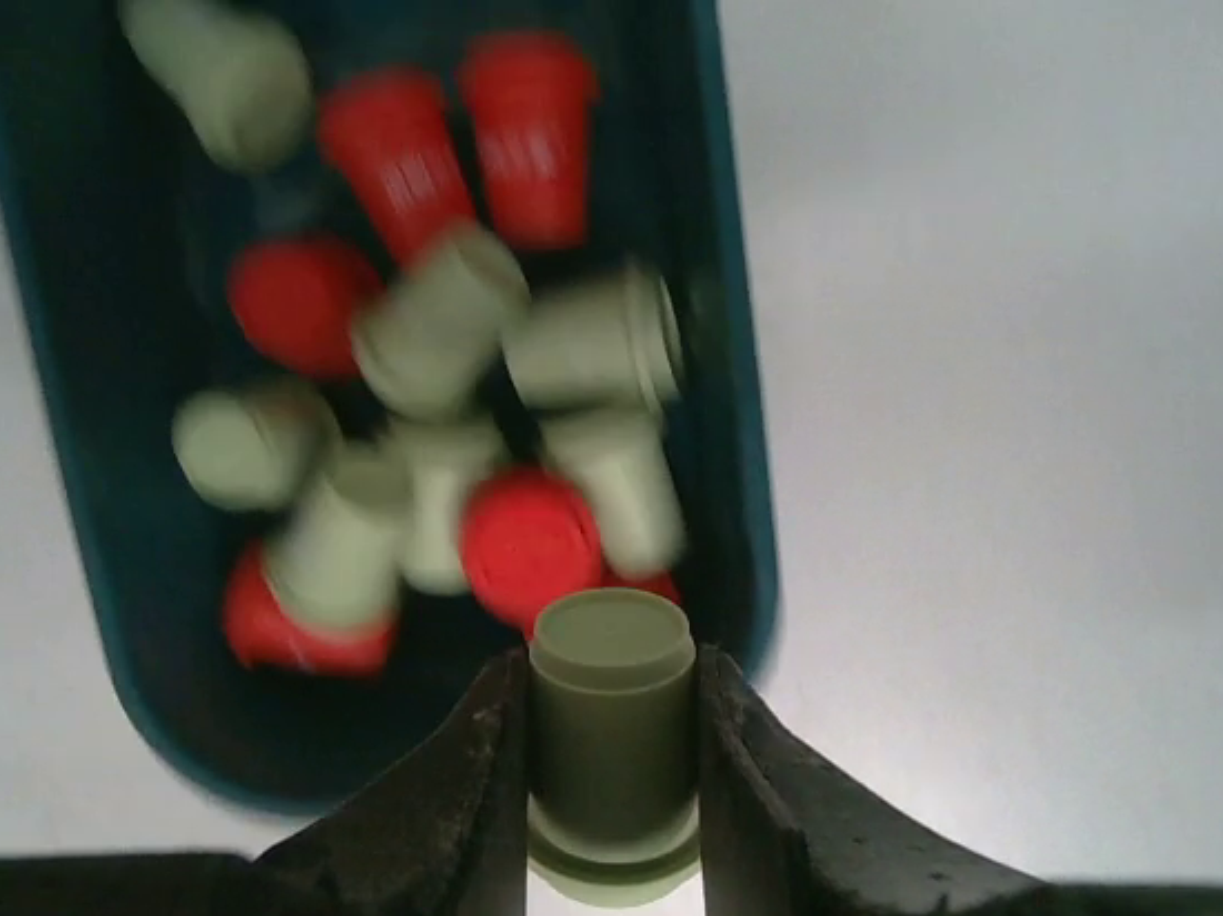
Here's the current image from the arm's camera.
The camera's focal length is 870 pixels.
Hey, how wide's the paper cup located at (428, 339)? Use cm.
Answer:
3.0 cm
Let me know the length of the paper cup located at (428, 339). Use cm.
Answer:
4.9 cm
